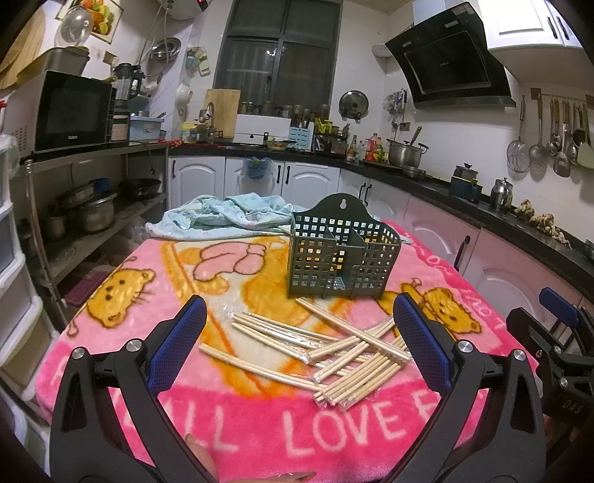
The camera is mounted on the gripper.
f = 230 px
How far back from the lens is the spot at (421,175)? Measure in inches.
40.0 inches
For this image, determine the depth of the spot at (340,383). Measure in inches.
8.2 inches
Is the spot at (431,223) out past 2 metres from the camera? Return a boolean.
false
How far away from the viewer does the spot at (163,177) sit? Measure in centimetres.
137.8 centimetres
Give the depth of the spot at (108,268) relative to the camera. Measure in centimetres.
72.5 centimetres
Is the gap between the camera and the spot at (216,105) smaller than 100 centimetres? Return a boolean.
false
